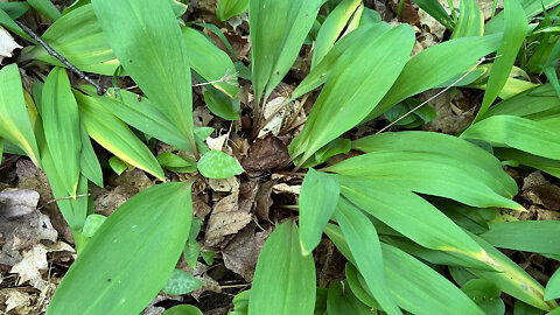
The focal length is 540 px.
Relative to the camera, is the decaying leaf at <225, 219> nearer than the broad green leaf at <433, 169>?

No

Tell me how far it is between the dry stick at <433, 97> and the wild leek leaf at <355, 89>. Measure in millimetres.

86 mm

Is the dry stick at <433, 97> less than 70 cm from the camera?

Yes

